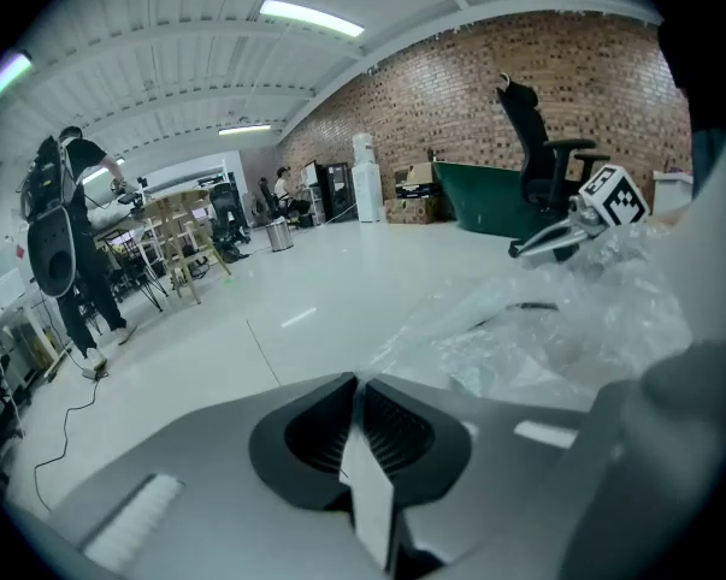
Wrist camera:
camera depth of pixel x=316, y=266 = 4 ft
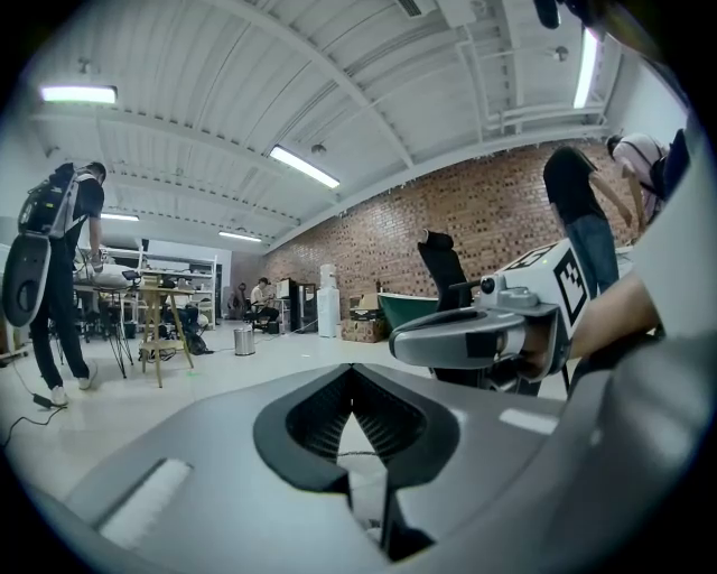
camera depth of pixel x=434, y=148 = 7 ft
